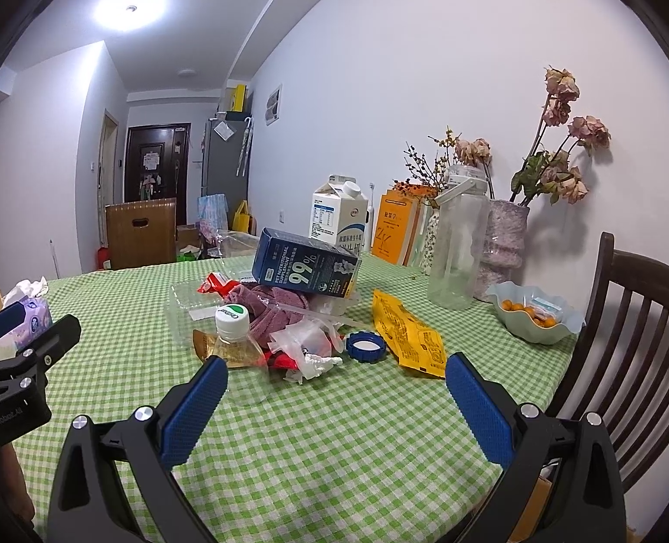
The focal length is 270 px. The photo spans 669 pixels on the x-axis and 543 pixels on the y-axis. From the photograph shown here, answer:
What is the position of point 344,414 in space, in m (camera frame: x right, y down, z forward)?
(0.010, 0.144, 0.242)

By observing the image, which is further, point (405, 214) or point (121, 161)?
point (121, 161)

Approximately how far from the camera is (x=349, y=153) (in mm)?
1202

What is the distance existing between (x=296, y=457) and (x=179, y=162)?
4814 millimetres

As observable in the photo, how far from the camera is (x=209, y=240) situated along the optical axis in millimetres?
2584

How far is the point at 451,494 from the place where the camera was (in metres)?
0.144

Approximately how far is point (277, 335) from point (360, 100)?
119.0 centimetres

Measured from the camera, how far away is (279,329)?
31.3cm

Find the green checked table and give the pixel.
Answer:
(338,447)

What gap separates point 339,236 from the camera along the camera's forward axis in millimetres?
433

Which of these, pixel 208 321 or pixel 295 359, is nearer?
pixel 295 359

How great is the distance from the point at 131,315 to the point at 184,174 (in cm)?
443.8

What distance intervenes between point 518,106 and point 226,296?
2.680 feet

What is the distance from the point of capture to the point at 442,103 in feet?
2.339

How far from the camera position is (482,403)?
0.239 feet

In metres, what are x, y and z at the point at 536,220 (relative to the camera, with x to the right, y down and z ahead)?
(0.513, -0.135, 0.531)

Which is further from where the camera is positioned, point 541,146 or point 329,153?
point 329,153

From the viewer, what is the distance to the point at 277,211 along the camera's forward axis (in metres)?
2.100
